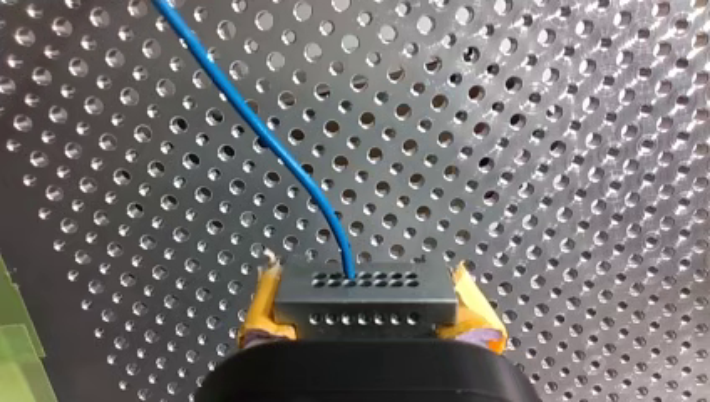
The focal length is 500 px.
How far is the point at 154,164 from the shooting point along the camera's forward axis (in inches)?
11.22

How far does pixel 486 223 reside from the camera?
0.977ft

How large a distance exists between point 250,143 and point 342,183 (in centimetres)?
5.6

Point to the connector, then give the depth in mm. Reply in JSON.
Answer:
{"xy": [365, 290], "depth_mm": 125}

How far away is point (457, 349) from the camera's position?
0.090 m

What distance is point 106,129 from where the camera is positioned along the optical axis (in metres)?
0.274

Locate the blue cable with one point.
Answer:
[282, 151]

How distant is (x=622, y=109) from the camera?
27.8 cm

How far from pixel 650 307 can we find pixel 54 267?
1.201ft

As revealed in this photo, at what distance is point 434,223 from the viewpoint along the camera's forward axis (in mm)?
297

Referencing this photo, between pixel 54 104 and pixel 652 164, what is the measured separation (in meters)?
0.331

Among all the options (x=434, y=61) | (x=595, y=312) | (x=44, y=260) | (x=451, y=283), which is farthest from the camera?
(x=595, y=312)

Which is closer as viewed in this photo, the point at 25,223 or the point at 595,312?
the point at 25,223

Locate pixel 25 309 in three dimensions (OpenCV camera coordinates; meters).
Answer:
(-0.202, 0.057, 0.308)

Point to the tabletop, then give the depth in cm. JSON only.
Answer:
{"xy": [543, 168], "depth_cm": 29.1}

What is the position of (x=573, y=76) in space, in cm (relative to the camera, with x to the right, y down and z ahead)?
(11.6, -7.4, 27.1)

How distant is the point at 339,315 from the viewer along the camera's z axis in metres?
0.123

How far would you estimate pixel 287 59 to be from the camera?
0.866 ft

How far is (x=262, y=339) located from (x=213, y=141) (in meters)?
0.180

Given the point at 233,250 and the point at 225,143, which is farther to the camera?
the point at 233,250
